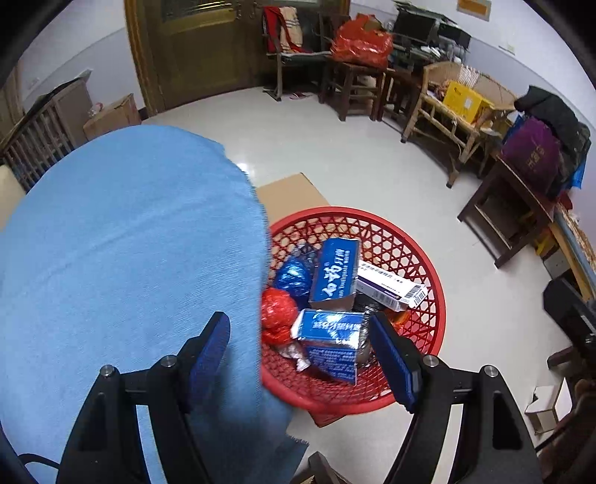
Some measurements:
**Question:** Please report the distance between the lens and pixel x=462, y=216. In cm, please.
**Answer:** The camera is 102 centimetres from pixel x=462, y=216.

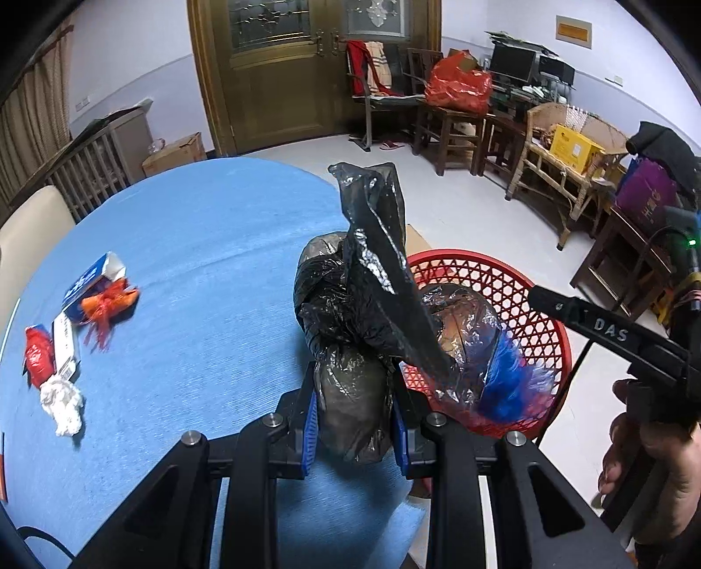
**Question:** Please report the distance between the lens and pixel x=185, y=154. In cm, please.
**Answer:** The camera is 152 centimetres from pixel x=185, y=154.

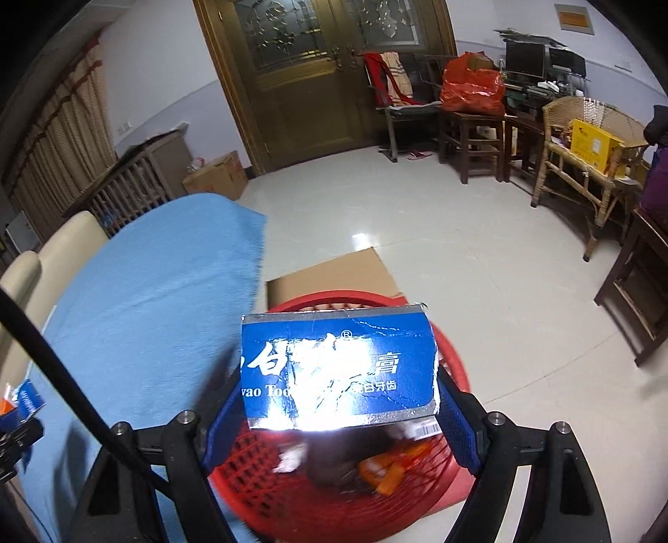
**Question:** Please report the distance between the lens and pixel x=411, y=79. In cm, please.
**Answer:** The camera is 162 centimetres from pixel x=411, y=79.

